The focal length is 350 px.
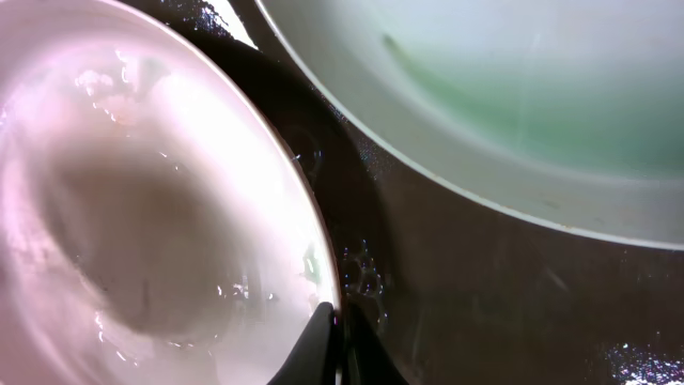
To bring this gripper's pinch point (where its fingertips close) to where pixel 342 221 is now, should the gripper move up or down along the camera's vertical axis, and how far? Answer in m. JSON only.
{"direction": "up", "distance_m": 0.026}

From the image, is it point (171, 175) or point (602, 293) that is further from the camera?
point (171, 175)

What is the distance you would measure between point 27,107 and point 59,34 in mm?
35

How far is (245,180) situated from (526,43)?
0.276 feet

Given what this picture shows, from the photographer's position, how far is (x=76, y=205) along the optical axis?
0.14m

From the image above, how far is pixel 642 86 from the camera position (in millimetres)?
78

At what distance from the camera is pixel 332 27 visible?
3.73 inches

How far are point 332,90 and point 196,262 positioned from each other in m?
0.08

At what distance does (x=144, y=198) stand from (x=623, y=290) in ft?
0.49

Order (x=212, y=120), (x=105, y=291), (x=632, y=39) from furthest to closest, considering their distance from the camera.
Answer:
(x=105, y=291) > (x=212, y=120) > (x=632, y=39)

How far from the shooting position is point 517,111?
0.09 metres

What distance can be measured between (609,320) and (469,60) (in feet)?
0.25

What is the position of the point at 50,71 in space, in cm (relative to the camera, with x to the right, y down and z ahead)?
(-10.4, -4.3, 12.4)

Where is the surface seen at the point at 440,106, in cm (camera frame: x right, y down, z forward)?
(2.7, -2.2, 9.1)

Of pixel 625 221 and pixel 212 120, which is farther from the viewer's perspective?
pixel 212 120

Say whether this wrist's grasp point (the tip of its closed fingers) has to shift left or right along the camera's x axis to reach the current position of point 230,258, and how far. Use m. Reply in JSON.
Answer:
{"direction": "left", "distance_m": 0.036}

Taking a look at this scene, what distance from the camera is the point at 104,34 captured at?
110mm

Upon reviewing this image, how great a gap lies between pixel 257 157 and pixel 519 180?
2.86 inches

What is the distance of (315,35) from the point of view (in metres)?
0.10

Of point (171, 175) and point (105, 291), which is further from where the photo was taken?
point (105, 291)

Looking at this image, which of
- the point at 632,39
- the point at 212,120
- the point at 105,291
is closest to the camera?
the point at 632,39

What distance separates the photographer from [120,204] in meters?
0.13

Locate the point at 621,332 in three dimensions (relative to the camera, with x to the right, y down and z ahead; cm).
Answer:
(7.4, 3.7, 9.0)

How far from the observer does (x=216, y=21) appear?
0.332 feet

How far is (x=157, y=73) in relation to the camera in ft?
0.35

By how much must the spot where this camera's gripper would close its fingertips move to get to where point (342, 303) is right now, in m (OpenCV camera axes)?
(0.001, -0.001, 0.009)

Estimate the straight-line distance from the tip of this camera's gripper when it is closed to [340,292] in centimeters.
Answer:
1.2
